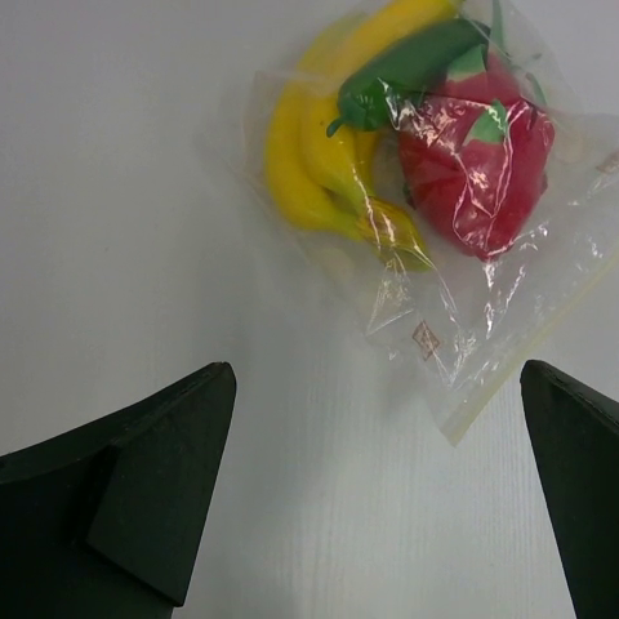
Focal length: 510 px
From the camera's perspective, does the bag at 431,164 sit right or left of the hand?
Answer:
Right
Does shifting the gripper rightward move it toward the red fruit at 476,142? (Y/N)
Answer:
Y
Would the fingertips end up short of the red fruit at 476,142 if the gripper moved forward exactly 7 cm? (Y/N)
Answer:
Y
